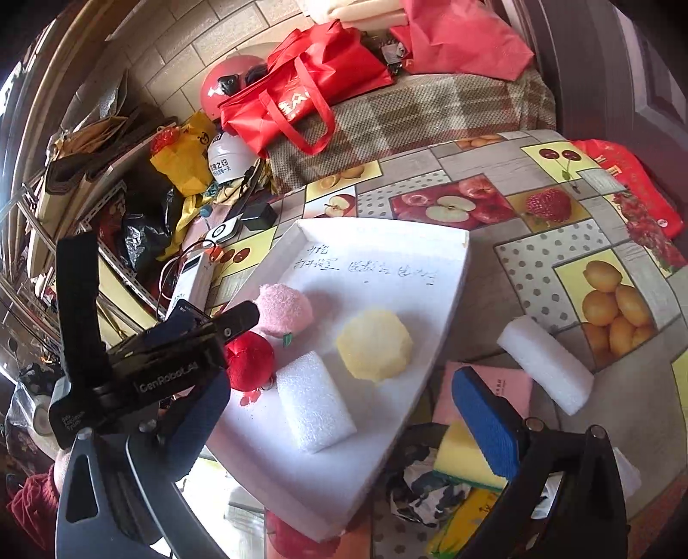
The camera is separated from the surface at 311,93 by 43.3 cm.
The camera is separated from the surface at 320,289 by 32.7 cm.
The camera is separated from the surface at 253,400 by 26.4 cm.
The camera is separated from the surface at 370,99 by 46.8 cm.
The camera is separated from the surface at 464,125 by 46.0 cm.
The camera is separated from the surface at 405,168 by 43.4 cm.
